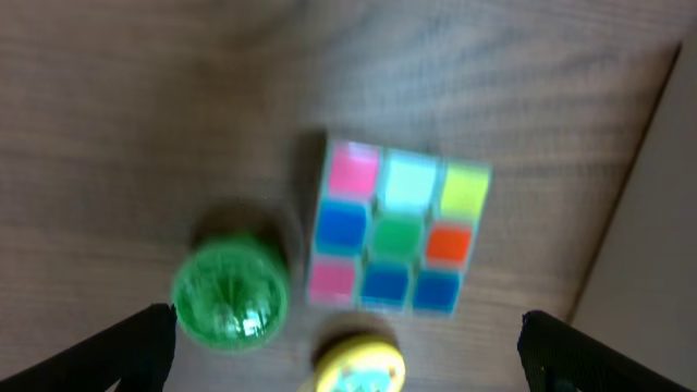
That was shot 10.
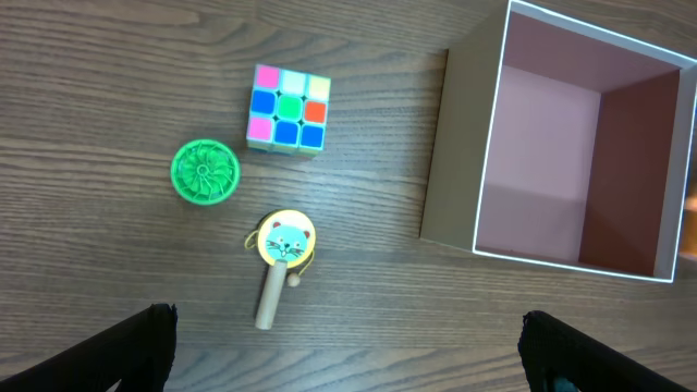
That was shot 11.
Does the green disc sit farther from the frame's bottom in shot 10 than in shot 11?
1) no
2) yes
1) no
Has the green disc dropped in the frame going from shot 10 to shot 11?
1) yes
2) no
2) no
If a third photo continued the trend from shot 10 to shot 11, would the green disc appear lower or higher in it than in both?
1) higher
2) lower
1) higher
